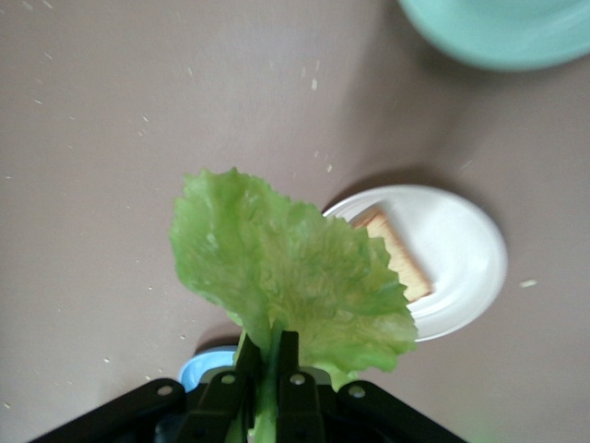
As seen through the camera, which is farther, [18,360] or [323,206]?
[18,360]

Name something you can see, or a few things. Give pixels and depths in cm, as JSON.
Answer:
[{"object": "lettuce", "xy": [287, 268], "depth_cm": 14.5}, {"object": "bread", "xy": [401, 258], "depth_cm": 35.0}]

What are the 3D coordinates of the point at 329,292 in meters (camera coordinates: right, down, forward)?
(0.013, 0.029, 0.150)

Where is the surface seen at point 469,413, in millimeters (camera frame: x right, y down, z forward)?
(242, 268, 496)

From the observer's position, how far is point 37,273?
482 millimetres

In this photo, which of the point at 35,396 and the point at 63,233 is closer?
the point at 63,233

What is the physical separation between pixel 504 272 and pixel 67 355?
0.651 meters

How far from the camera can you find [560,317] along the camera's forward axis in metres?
0.384

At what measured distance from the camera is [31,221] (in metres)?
0.432

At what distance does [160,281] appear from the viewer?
1.483 ft

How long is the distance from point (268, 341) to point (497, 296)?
332mm

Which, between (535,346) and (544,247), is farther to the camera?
(535,346)

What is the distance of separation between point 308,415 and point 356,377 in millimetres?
75

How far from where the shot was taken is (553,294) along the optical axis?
0.370m

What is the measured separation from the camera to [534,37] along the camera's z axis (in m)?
0.246

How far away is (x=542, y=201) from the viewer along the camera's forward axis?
319 mm

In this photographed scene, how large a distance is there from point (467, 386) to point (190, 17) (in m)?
0.524

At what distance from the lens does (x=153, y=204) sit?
15.34 inches
